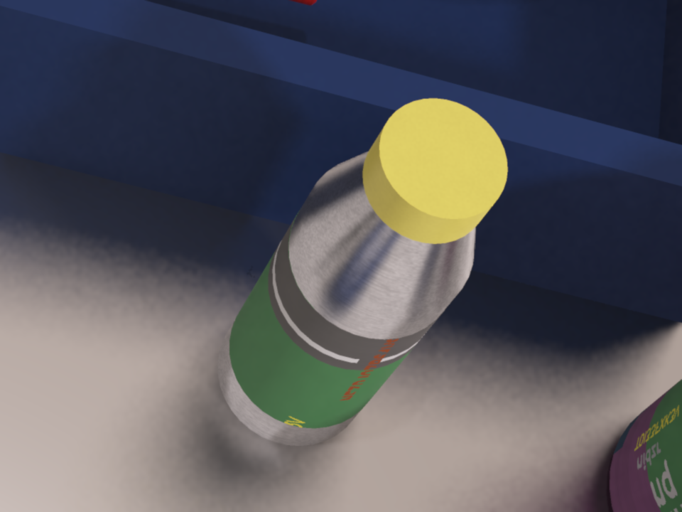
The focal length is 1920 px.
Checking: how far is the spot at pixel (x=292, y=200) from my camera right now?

The camera is separated from the spot at pixel (x=292, y=200) by 21.6 in.

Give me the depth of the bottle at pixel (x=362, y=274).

The distance from the camera to the bottle at pixel (x=362, y=274) is 17.4 in.

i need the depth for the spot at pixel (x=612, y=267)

The distance between the camera and the spot at pixel (x=612, y=267) comes out to 22.0 in.

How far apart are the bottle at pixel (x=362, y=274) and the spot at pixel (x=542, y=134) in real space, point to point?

Going straight from the bottle at pixel (x=362, y=274) to the spot at pixel (x=542, y=134) covers 3.5 in.

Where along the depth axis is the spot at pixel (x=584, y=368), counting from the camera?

As far as I can tell, the spot at pixel (x=584, y=368) is 22.4 in from the camera.

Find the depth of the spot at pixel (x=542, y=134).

Relative to the camera, the spot at pixel (x=542, y=134) sits at a depth of 20.0 in.

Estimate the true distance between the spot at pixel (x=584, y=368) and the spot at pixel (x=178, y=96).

The 3D distance between the spot at pixel (x=584, y=368) and the spot at pixel (x=178, y=96) comes to 6.0 in.

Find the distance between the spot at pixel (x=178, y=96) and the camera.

The spot at pixel (x=178, y=96) appears at a camera distance of 19.9 in.

